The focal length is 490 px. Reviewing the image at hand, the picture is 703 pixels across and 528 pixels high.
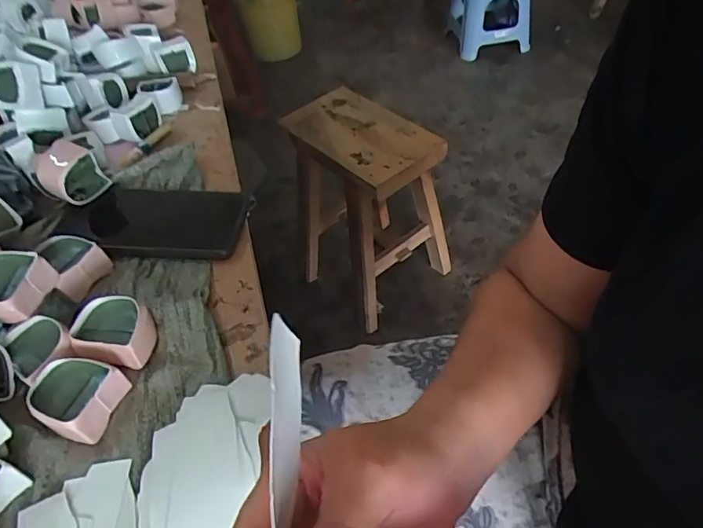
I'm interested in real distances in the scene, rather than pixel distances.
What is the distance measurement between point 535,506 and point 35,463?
0.37m

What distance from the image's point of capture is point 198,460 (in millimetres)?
298

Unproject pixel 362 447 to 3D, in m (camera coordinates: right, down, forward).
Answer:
(0.005, 0.077, 0.207)

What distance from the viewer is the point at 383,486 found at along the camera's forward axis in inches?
7.39

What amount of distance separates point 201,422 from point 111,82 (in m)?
0.48

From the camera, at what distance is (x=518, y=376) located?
0.30 metres

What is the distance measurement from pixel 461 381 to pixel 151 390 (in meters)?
0.21

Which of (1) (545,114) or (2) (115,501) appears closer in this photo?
(2) (115,501)

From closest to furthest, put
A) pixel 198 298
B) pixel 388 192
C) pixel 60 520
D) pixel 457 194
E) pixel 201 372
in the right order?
1. pixel 60 520
2. pixel 201 372
3. pixel 198 298
4. pixel 388 192
5. pixel 457 194

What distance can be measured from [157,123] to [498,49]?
5.791 feet

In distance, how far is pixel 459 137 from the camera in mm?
1625

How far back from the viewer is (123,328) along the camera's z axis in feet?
1.21

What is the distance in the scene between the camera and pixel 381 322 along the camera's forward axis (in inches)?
47.09

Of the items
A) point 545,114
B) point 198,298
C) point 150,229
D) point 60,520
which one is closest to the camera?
point 60,520

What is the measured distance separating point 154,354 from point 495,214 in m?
1.20

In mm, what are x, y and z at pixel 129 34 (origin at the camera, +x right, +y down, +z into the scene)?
(-284, -294, 658)

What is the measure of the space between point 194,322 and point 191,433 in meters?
0.09

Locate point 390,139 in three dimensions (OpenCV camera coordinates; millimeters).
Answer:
(77, -242, 955)

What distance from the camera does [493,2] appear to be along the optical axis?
1.94 metres

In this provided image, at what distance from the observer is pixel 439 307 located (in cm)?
120.7

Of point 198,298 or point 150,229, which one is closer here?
point 198,298

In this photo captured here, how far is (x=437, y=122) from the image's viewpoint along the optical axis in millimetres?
1713

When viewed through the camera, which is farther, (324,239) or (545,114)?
(545,114)
